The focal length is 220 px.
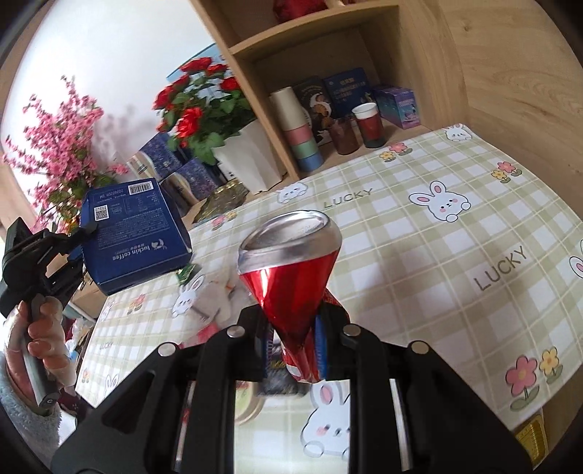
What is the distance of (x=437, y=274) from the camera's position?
0.707ft

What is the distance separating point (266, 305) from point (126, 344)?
50.2cm

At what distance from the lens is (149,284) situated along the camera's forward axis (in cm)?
49.7

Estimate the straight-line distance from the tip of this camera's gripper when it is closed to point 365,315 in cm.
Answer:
13.6

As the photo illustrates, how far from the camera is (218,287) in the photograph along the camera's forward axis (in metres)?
0.34

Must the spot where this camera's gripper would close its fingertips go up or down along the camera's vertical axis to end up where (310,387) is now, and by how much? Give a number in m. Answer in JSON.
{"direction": "down", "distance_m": 0.120}

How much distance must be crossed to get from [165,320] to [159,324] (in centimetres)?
1.8

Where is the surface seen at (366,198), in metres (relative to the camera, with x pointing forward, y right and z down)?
(0.369, 0.128, -0.060)

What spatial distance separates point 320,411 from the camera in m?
0.17

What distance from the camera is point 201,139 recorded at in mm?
471

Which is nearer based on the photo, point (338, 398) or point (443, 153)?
point (338, 398)

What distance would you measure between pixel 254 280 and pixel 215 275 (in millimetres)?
329

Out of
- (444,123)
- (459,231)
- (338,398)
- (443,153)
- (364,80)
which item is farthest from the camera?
(364,80)

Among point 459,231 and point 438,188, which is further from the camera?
point 438,188

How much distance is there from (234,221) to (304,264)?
0.45 meters

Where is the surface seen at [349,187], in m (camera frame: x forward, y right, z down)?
(0.412, 0.110, -0.087)

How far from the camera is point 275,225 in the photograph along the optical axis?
4.61 inches

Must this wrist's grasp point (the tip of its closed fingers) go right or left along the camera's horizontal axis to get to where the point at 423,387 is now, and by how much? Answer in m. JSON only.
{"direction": "right", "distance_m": 0.038}

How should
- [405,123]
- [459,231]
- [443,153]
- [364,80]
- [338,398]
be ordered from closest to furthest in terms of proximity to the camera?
1. [338,398]
2. [459,231]
3. [443,153]
4. [405,123]
5. [364,80]

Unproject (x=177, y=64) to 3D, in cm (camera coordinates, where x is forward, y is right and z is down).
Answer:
(60.5, -44.6, -66.1)

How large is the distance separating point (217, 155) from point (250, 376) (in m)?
0.56

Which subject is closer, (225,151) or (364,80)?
(225,151)

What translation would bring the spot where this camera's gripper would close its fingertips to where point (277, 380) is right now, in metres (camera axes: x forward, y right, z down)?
(0.064, -0.016, 0.112)

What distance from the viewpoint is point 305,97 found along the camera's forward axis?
598 millimetres

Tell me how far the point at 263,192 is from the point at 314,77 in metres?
0.40

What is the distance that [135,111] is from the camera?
704 millimetres

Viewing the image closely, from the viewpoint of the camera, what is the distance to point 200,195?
32.65 inches
